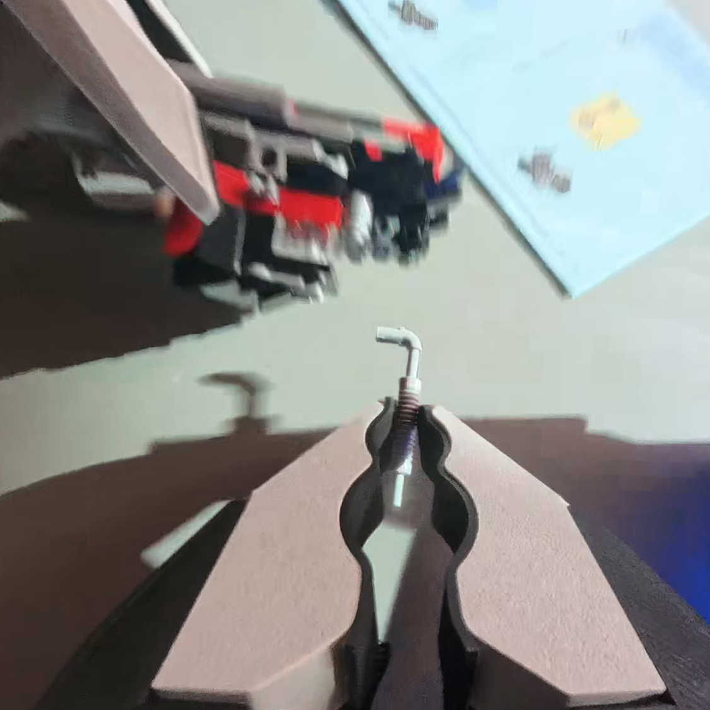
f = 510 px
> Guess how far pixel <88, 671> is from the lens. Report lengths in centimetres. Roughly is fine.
6 centimetres
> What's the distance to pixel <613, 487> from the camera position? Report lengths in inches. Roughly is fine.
6 inches
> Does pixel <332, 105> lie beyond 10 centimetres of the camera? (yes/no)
Yes
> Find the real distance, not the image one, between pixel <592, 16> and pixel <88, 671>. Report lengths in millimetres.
300 millimetres
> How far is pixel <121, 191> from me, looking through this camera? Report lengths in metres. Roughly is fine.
0.19 metres
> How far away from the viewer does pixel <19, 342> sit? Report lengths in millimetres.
195 millimetres
